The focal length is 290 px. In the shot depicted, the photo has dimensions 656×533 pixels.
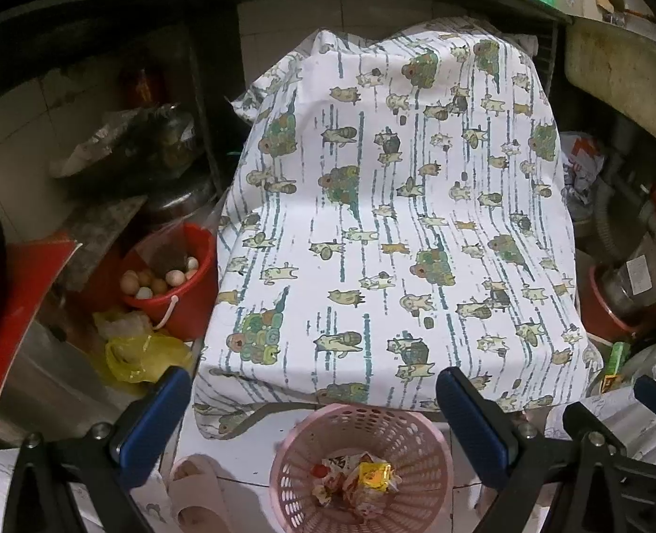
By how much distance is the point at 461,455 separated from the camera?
475 millimetres

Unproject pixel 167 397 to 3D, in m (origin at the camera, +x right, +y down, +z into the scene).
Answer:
(-0.054, 0.044, 0.080)

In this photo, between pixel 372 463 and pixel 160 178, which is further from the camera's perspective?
pixel 160 178

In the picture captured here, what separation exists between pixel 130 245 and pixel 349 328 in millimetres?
555

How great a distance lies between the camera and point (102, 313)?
0.46 metres

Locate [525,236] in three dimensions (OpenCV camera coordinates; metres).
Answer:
(0.370, -0.062, 0.451)

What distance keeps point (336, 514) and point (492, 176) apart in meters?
0.70

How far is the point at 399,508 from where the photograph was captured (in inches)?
13.96

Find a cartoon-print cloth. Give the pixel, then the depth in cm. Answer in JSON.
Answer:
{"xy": [383, 229], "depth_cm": 46.0}

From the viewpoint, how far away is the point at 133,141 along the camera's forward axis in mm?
481

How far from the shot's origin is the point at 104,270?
471 mm

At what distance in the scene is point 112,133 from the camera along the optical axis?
0.46m

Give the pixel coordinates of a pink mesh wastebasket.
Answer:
(429,466)

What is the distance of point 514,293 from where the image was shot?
1.185ft

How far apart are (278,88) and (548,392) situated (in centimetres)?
62.5

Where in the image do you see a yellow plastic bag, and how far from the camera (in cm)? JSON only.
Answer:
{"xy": [142, 352], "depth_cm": 43.0}

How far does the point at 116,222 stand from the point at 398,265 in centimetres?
57.4

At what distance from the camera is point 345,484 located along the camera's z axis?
42.0cm

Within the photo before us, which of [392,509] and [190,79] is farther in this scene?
[190,79]

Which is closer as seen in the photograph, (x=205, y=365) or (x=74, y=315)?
(x=205, y=365)
